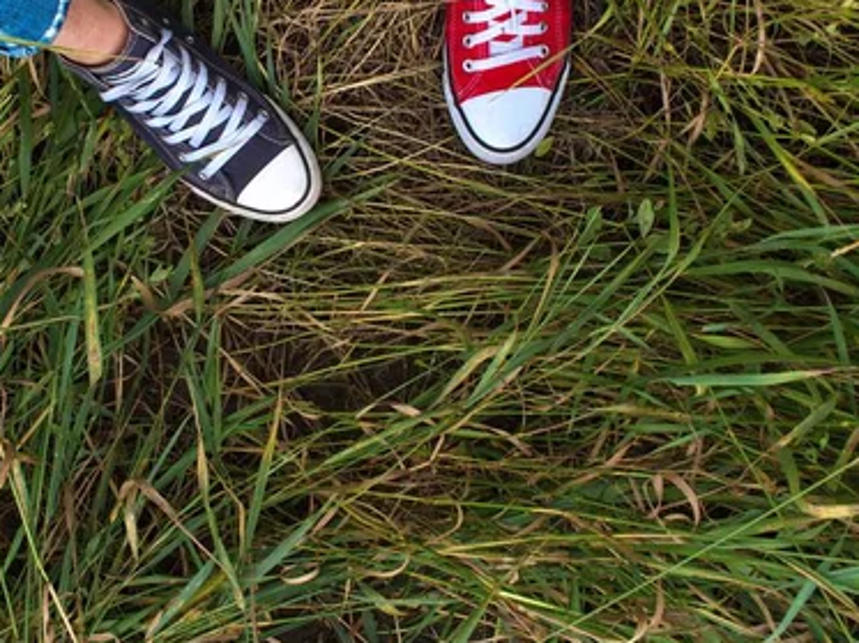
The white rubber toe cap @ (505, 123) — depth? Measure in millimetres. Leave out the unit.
1191
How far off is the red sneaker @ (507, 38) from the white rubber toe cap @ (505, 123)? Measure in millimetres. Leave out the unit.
78
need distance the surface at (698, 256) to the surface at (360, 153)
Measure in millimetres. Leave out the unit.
314
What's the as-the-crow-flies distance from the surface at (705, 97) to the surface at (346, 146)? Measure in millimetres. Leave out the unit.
317
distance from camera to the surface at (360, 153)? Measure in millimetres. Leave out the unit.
1234
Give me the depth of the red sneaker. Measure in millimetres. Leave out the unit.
1202
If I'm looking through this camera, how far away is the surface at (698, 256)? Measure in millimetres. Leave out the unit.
1106
